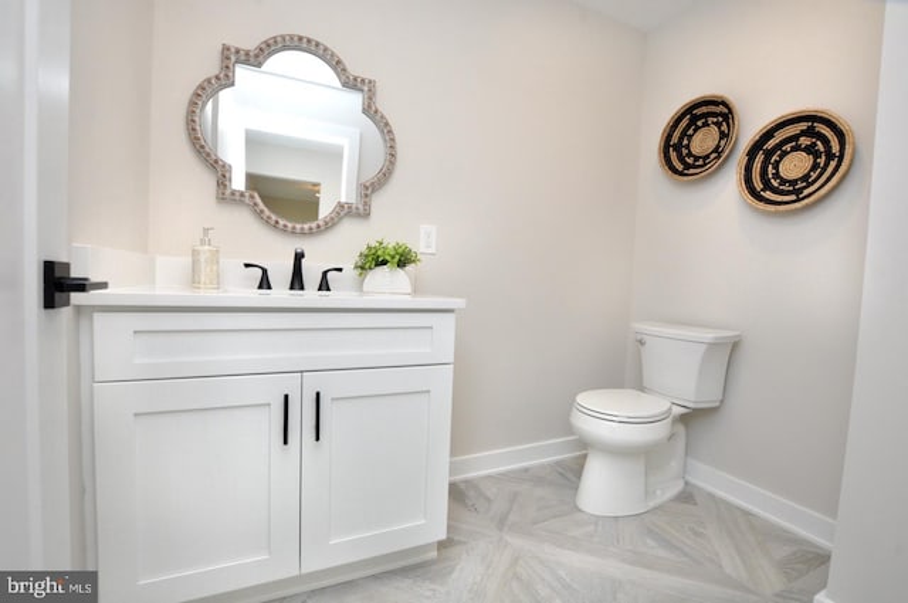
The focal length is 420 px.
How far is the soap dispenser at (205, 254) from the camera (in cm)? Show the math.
Opposite edges: (205, 226), (205, 290)
Real size ≈ 20.3 cm
Size in the image = 290 - 226 = 64 px
Depth = focal length * real size / size in the image = 420 * 20.3 / 64 = 133.2 cm
